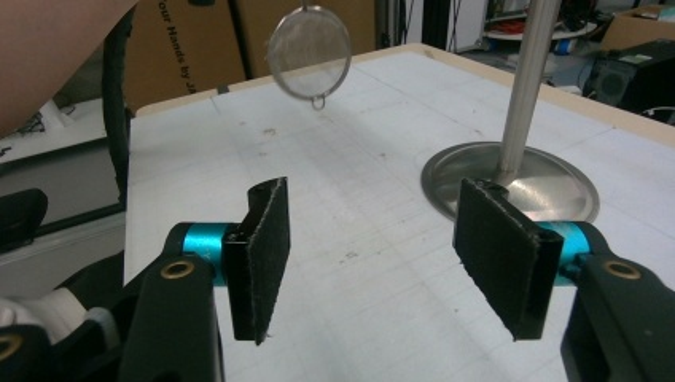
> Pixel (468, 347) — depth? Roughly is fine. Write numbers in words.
Eight inches.
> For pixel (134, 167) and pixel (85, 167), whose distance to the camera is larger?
Pixel (85, 167).
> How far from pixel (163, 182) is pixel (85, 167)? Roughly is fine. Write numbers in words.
Sixty-nine inches.
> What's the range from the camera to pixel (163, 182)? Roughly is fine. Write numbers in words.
Fourteen inches.
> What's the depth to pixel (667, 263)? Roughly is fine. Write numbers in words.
Nine inches.
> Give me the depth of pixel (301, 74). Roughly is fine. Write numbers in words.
Ten inches.
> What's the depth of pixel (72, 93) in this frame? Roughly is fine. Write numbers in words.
Eighty-three inches.
